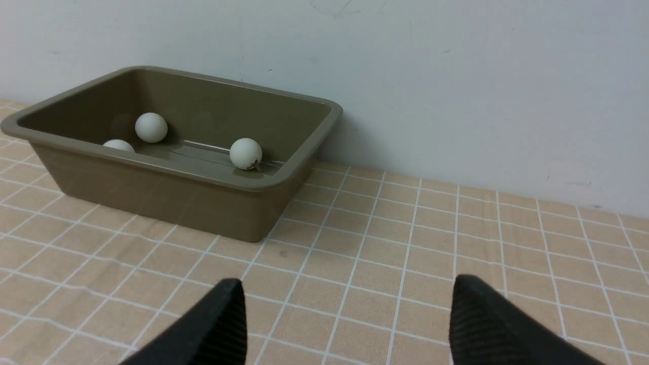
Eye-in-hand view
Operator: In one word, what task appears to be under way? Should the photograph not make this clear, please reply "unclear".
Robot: Unclear
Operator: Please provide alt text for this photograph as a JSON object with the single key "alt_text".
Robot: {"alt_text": "An open brown container holding pale round objects rests on a beige surface with a white grid, with two dark gripper fingers in the foreground."}
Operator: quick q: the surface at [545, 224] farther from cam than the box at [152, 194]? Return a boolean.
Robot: true
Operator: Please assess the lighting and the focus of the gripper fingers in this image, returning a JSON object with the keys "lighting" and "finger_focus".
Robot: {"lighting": "even and soft", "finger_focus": "blurred"}
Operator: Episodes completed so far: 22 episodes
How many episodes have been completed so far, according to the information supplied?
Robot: 22 episodes
